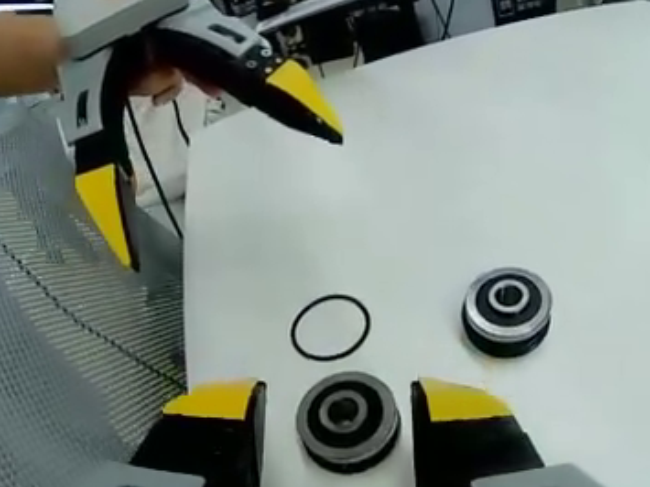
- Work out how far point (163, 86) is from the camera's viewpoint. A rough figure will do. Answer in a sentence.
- It's roughly 231 millimetres from the lens.
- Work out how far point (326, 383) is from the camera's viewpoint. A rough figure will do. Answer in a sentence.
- It's roughly 160 millimetres from the lens.
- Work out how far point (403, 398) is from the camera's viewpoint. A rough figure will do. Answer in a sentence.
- It's roughly 163 millimetres from the lens.
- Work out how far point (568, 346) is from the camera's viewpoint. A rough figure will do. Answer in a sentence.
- It's roughly 151 millimetres from the lens.
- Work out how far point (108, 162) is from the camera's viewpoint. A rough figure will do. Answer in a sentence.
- It's roughly 149 millimetres from the lens.
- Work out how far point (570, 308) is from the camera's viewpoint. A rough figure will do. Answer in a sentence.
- It's roughly 165 millimetres from the lens.
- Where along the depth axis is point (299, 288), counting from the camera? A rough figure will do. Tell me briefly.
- 238 millimetres.
